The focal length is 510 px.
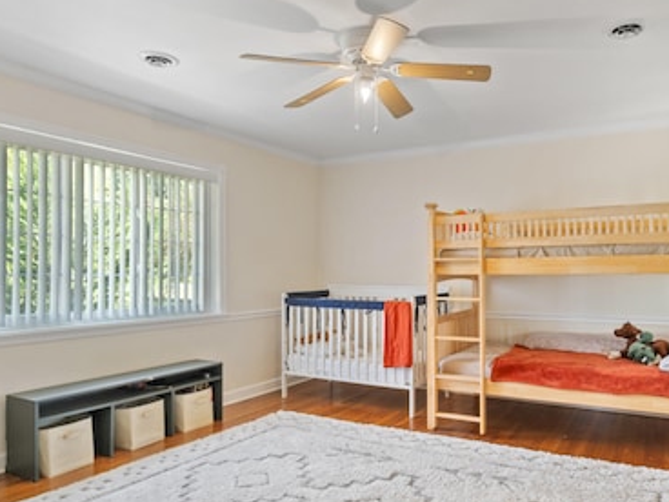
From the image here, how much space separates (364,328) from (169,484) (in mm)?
2049

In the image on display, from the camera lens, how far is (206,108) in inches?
168

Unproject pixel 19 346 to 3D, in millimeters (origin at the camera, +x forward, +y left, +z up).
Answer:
(3554, 1940, -613)

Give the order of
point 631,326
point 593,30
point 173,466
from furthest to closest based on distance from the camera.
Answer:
point 631,326
point 173,466
point 593,30

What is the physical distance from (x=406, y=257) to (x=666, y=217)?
2.68 meters

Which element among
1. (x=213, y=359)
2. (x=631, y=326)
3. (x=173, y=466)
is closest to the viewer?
(x=173, y=466)

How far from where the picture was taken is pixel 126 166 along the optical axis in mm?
4260

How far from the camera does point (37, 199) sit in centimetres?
373

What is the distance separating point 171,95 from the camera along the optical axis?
3999mm

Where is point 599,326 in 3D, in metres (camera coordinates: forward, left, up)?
(4.23, -2.35, -0.67)

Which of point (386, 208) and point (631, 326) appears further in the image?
point (386, 208)

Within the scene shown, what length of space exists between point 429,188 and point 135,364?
312 centimetres

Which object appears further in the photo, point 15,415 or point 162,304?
point 162,304

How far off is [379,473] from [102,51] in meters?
2.91

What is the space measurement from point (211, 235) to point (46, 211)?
1.35 meters

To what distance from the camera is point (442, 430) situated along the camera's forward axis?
3.78m

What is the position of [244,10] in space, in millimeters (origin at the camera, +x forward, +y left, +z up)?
(2622, 406, 1148)

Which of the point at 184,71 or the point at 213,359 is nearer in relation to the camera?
the point at 184,71

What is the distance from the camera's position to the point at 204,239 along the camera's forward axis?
4.80 m

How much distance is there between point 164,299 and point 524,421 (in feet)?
10.2

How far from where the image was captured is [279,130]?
4.81 meters

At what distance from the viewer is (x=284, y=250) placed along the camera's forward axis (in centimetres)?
555

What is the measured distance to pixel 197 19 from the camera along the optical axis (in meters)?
2.76
